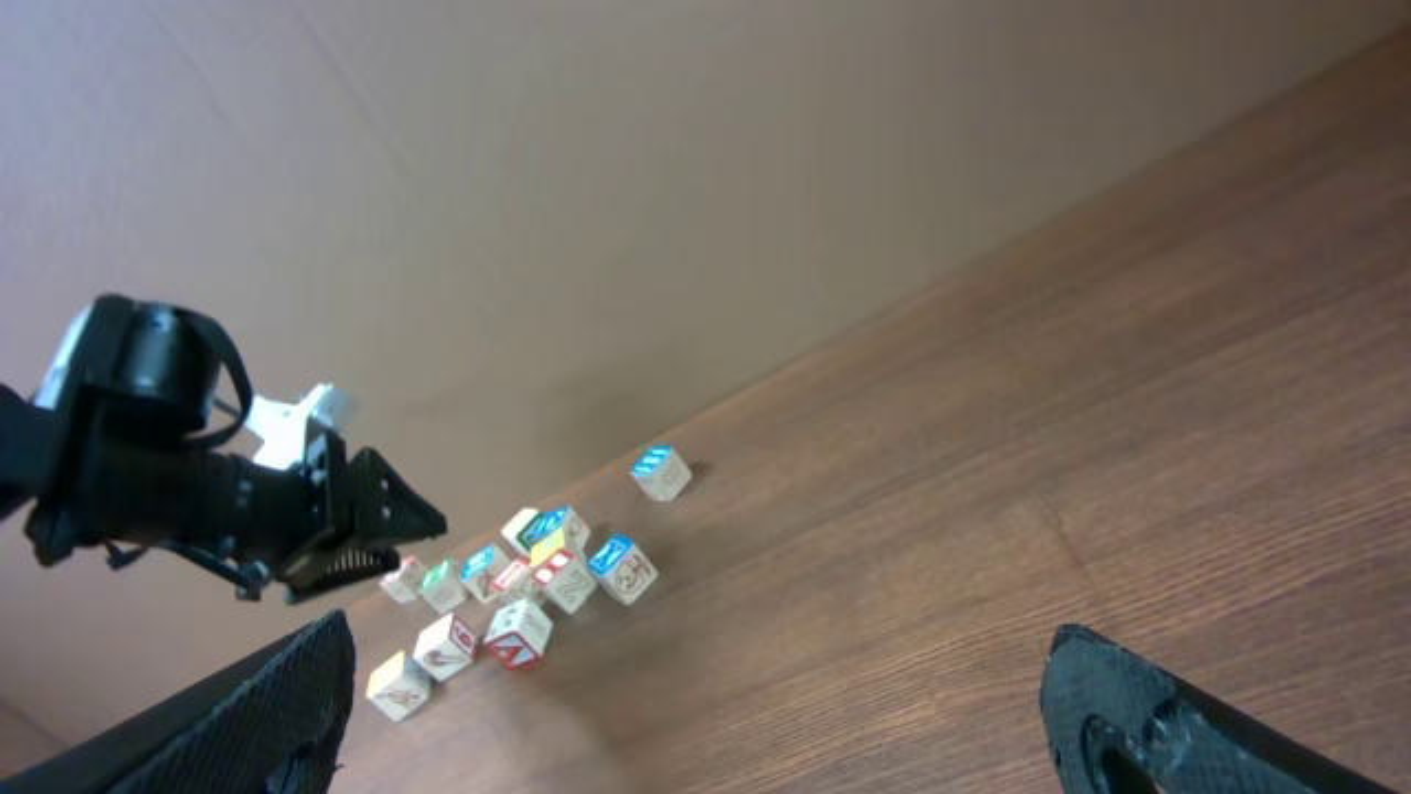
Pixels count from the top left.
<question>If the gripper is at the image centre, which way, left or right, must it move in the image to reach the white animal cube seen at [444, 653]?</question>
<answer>left</answer>
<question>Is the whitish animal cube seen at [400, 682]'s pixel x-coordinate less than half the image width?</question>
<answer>yes</answer>
